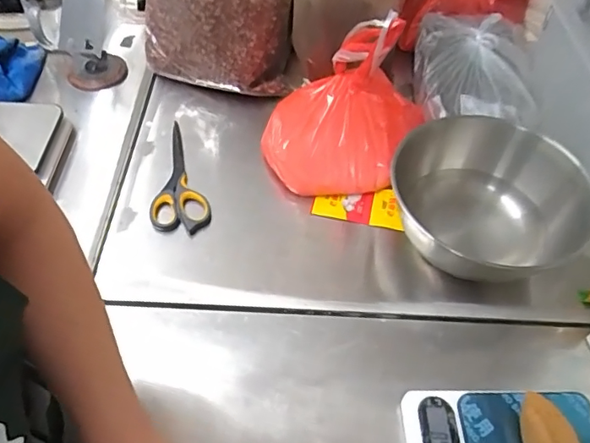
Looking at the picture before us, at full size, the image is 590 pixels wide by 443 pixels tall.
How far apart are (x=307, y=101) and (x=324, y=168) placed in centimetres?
8.9

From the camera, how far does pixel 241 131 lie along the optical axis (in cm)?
80.0

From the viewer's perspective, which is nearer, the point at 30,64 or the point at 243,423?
the point at 243,423

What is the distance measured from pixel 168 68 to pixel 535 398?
0.654 m

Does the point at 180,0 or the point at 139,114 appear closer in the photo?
the point at 180,0

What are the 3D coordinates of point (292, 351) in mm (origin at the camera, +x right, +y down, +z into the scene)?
(-4, 140, 540)

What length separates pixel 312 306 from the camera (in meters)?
0.565

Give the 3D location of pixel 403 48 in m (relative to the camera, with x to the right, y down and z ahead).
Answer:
(0.170, -0.273, 0.805)

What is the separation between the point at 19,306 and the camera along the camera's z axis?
10.58 inches

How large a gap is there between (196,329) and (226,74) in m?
0.386

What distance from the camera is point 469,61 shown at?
682mm

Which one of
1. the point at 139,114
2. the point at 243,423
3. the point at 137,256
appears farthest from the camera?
the point at 139,114

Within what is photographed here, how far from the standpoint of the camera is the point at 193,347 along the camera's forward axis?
0.542 meters

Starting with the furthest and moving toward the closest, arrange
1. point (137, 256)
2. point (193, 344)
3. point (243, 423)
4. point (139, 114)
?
point (139, 114) > point (137, 256) > point (193, 344) > point (243, 423)

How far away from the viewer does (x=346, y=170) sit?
2.126ft

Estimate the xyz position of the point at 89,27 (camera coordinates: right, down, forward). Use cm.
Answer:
(-31.2, -29.3, 75.1)

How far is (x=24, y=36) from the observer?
2.802 ft

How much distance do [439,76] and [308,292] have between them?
0.335 metres

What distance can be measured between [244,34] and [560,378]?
58.7 centimetres

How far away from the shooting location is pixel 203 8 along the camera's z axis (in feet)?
2.255

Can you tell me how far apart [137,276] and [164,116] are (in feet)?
1.123

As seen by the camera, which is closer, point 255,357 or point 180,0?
point 255,357

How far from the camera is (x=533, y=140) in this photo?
1.894 feet
